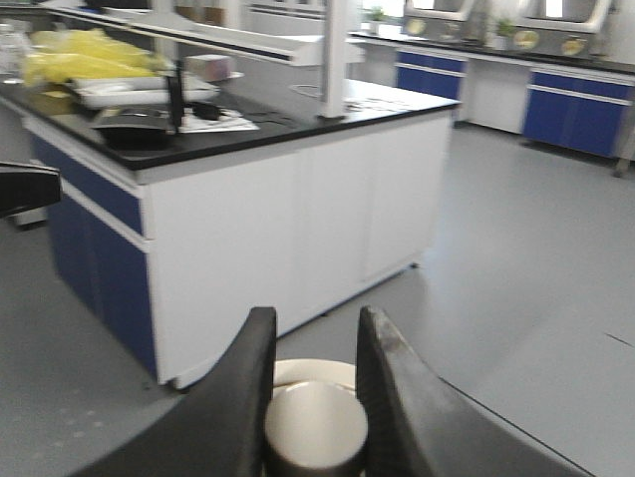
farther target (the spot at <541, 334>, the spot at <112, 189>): the spot at <541, 334>
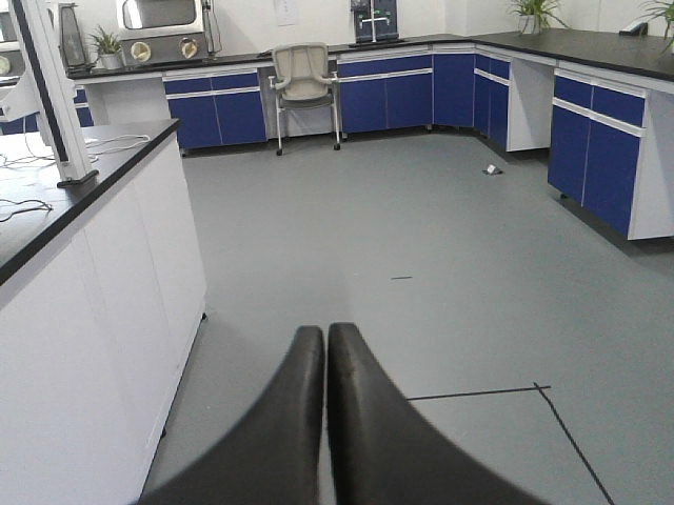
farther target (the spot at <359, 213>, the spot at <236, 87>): the spot at <236, 87>
